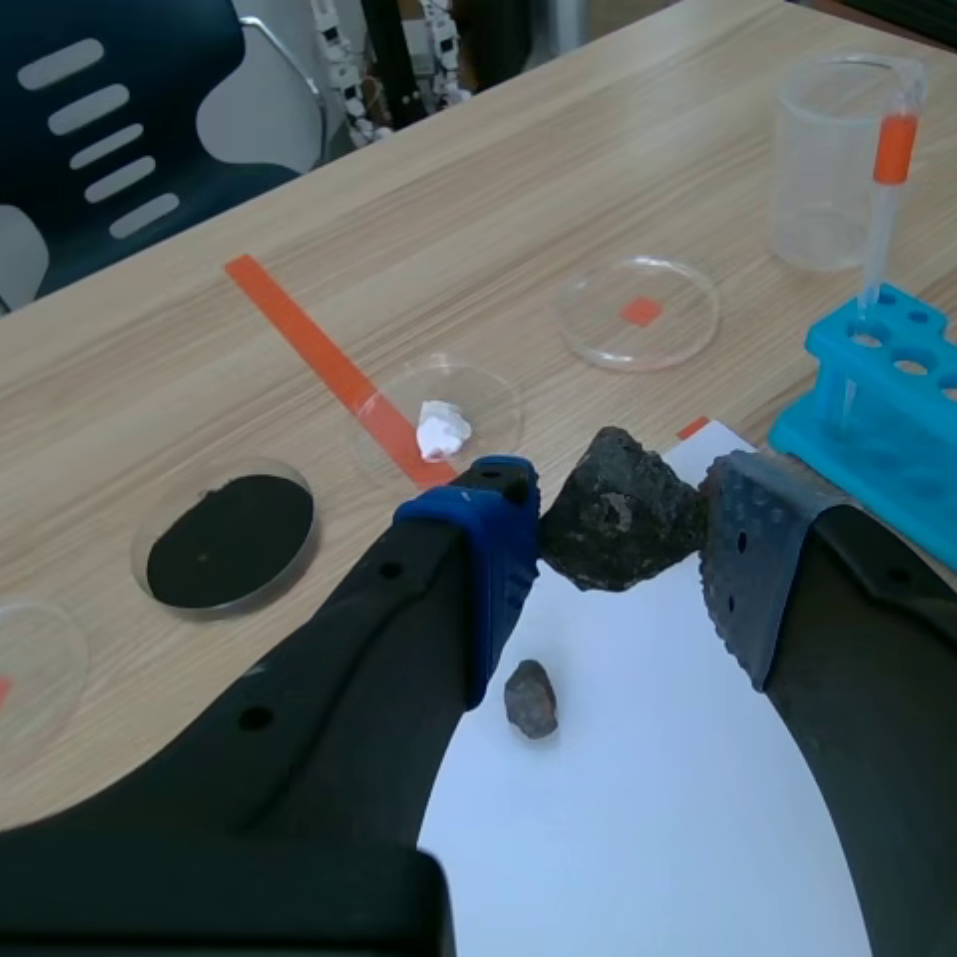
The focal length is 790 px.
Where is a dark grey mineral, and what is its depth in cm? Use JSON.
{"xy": [619, 535], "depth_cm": 14.0}
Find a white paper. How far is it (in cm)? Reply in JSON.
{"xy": [704, 836], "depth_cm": 27.4}
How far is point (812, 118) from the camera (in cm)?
38.7
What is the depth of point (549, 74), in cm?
64.3
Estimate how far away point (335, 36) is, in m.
1.722
